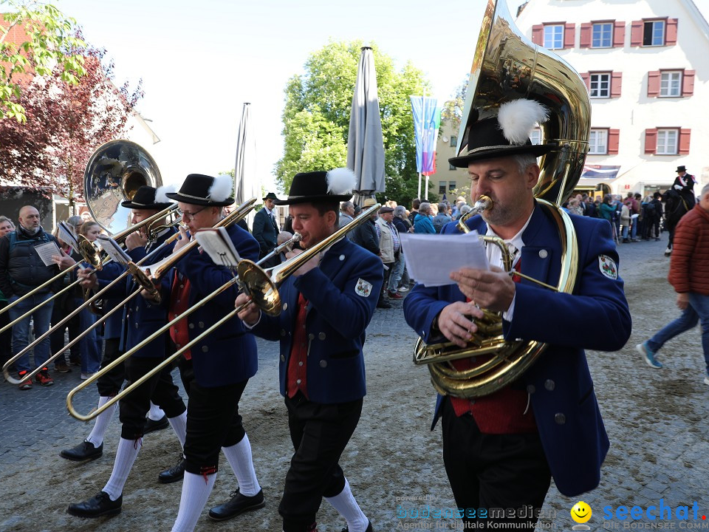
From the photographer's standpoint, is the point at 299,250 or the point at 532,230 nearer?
the point at 532,230

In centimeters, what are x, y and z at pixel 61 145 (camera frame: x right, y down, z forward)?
(-705, -291, 1326)

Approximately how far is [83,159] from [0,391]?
8.61 m

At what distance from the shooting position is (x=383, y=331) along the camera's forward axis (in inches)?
354

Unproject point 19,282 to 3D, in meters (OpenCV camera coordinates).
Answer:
(-4.11, 0.20, 6.75)

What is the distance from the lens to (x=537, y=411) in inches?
78.9

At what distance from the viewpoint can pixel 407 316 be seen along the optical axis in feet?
7.81

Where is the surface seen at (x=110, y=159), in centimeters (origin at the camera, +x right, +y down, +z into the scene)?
(-251, -109, 567)

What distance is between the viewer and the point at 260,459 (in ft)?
14.6

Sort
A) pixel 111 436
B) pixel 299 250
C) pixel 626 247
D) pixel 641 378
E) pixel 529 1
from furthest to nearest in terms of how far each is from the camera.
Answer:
1. pixel 529 1
2. pixel 626 247
3. pixel 641 378
4. pixel 111 436
5. pixel 299 250

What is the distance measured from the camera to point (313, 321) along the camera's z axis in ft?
9.39

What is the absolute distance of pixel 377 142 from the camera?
35.6 ft

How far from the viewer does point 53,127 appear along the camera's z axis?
41.7ft

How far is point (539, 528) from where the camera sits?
3379 mm

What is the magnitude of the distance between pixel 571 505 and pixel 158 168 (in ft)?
16.2

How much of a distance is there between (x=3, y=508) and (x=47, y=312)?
12.0 feet

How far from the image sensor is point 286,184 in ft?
120

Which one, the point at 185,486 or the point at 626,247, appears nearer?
the point at 185,486

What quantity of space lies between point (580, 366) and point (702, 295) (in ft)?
14.8

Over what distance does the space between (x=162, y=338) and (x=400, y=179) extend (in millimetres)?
34902

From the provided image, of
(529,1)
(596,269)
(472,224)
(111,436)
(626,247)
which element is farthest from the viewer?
(529,1)

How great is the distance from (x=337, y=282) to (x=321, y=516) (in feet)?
5.74

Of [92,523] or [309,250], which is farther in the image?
[92,523]
